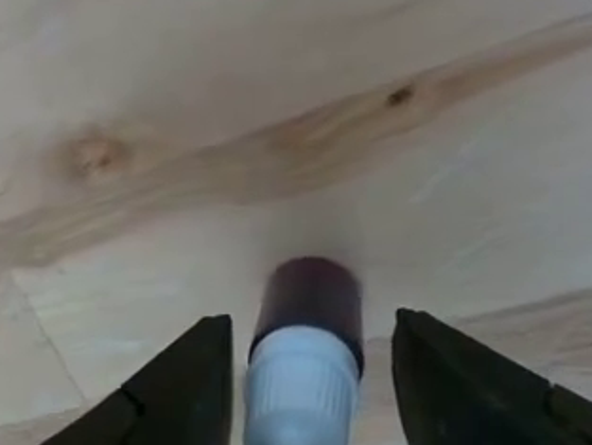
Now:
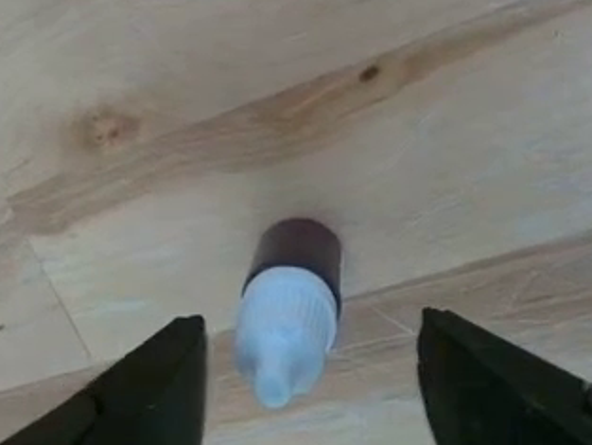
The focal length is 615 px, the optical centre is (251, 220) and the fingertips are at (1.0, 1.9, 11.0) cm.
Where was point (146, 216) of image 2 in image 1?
[144, 251]
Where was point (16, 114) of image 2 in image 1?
out of view
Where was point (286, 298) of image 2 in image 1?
[303, 368]
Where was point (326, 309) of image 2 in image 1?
[347, 377]
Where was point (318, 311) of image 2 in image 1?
[339, 382]
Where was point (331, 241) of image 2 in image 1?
[351, 285]
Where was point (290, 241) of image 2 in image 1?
[305, 287]
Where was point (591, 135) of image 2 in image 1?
out of view
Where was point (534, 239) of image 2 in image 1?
[584, 282]
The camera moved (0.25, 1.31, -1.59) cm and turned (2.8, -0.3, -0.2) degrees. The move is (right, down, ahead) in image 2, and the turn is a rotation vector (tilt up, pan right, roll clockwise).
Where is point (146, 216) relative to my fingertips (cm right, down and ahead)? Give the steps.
Same point in image 1: (144, 251)
Lens distortion: small
With the camera's turn undone = (144, 251) rotated by (-2.8, 0.3, 0.2) degrees = (147, 281)
Parallax in y = 281 - 216 = 65 px
Pixels from centre = 281 - 220 = 61 px
Depth = (focal length × move down - pixels from centre × move ahead) / parallax = (615 × 1.31 - 61 × (-1.59)) / 65 = (805.65 - (-96.99)) / 65 = 902.64 / 65 = 13.9 cm
Right of the camera = (x - centre x) × depth / focal length = (146 - 251) × 13.9 / 615 = -2.4 cm
Down from the camera = (y - centre y) × depth / focal length = (216 - 220) × 13.9 / 615 = -0.1 cm
Offset = (right, down, depth) - fingertips = (-2.4, -0.1, 13.9) - (1.0, 1.9, 11.0) = (-3.4, -2.0, 2.9) cm
Between the fingers? no
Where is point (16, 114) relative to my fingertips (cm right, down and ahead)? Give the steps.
Same point in image 1: out of view, so can't triangulate
Depth by eye ≈ 13.7 cm
Right of the camera = (x - centre x) × depth / focal length = (16 - 251) × 13.7 / 615 = -5.2 cm
Down from the camera = (y - centre y) × depth / focal length = (114 - 220) × 13.7 / 615 = -2.4 cm
Offset = (right, down, depth) - fingertips = (-5.2, -2.4, 13.7) - (1.0, 1.9, 11.0) = (-6.2, -4.3, 2.7) cm
Between the fingers? no
